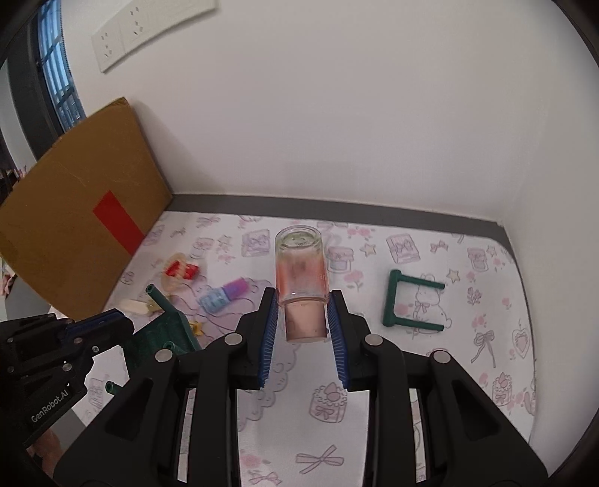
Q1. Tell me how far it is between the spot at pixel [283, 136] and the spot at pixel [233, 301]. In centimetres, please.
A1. 21.0 centimetres.

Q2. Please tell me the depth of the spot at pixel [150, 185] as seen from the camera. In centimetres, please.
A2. 32.6 centimetres.

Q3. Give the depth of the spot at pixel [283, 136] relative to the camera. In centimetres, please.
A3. 27.7 centimetres.

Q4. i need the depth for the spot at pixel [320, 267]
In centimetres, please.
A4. 11.8 centimetres.

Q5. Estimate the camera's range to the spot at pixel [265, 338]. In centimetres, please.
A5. 8.3 centimetres.

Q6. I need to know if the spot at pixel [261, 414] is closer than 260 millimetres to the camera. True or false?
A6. True.

